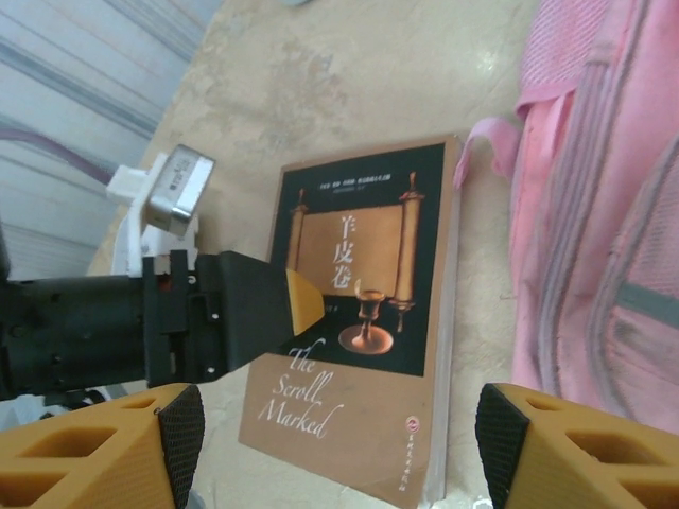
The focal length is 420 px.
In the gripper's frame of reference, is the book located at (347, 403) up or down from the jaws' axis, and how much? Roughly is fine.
The up/down offset of the book located at (347, 403) from the tool axis, in the end effector's frame, is 5 inches down.

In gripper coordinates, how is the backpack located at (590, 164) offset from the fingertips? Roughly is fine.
Right 4 inches / up 1 inch / forward 4 inches.

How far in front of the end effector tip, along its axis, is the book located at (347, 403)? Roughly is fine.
5 inches.

